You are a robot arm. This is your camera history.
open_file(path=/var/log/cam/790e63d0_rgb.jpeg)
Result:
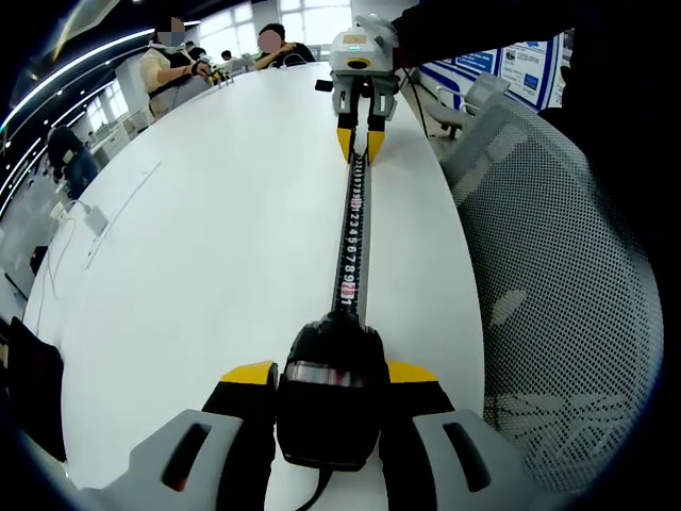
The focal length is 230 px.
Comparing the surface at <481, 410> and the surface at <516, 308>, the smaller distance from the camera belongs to the surface at <481, 410>.
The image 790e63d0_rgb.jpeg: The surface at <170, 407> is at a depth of 0.12 m.
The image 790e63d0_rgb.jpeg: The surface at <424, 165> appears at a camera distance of 0.30 m.
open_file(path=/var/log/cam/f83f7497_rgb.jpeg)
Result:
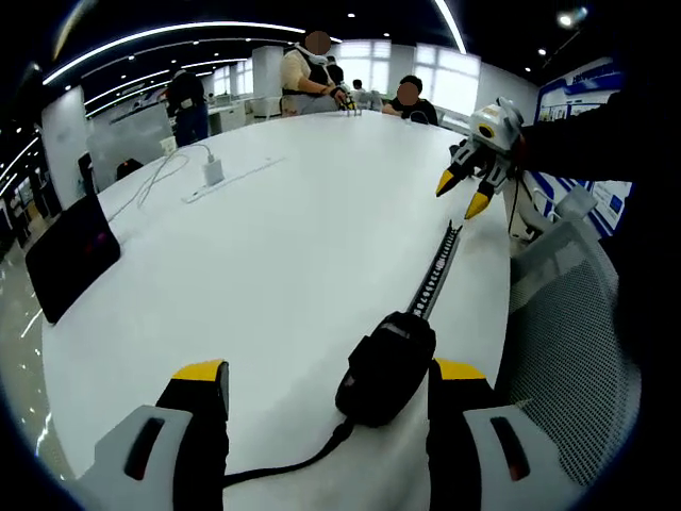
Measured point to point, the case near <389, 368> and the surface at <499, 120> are 0.34 m apart.
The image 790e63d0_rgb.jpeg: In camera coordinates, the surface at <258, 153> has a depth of 0.33 m.
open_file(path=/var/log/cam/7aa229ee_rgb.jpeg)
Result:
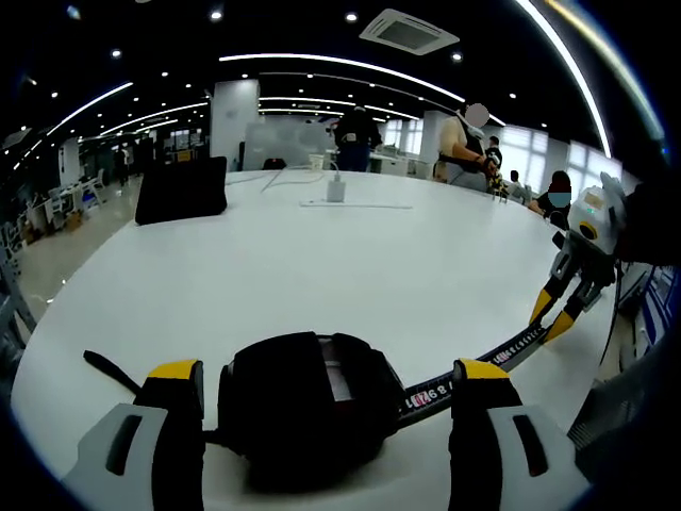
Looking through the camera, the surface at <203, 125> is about 3.88 m away.
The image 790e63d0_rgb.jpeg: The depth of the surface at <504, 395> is 0.13 m.
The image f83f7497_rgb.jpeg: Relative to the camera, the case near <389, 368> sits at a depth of 0.11 m.
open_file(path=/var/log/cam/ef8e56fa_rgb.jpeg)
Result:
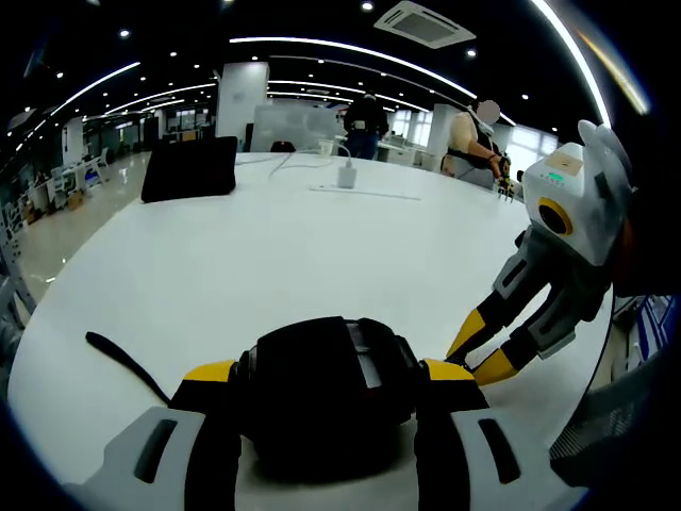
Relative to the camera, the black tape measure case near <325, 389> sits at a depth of 0.06 m.
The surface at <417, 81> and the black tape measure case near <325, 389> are 5.81 m apart.
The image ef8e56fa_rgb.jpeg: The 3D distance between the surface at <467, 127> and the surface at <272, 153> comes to 1.28 m.
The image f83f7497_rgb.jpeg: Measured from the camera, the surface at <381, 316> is 0.23 m away.
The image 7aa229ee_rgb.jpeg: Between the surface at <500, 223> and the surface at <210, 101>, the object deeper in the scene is the surface at <210, 101>.
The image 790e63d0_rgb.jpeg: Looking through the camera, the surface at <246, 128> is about 0.41 m away.
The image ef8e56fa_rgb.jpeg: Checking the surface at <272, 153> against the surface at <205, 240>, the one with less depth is the surface at <205, 240>.
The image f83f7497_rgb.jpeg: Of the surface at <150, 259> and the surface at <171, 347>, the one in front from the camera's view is the surface at <171, 347>.
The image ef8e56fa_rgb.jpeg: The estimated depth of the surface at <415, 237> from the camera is 0.36 m.
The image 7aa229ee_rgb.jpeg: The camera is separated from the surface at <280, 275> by 0.26 m.
